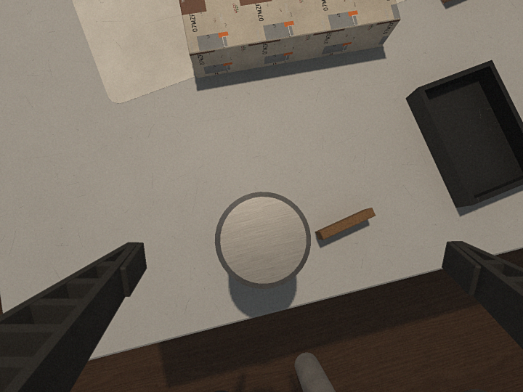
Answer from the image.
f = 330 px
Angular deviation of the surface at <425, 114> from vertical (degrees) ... 1
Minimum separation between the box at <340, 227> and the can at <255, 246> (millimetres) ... 27
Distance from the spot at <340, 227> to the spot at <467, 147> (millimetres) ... 172
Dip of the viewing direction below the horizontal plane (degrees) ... 83
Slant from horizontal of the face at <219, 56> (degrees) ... 90
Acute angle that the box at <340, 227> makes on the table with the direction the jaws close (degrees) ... 24
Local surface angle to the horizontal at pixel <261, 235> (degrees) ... 0
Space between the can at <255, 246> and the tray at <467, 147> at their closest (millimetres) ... 177
